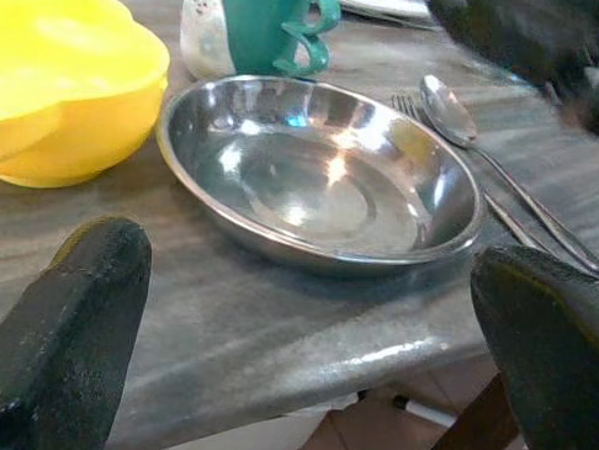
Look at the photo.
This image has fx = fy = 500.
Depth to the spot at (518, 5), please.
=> Approx. 20.4 cm.
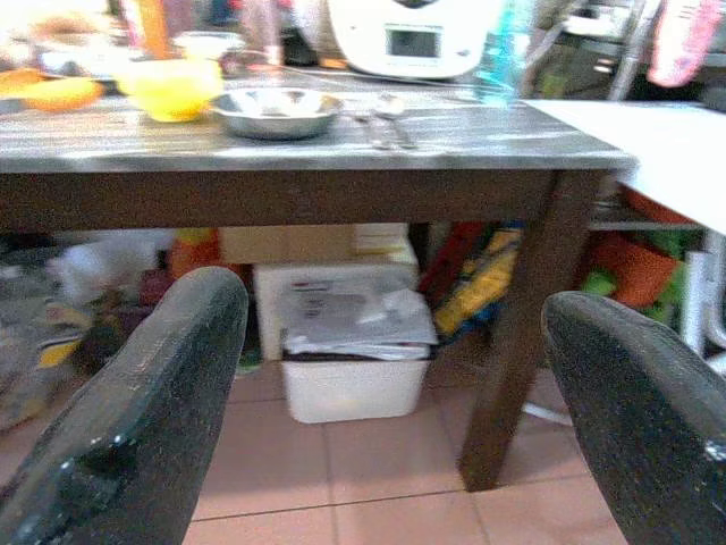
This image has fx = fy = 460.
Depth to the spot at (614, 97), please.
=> Approx. 86.7 cm.
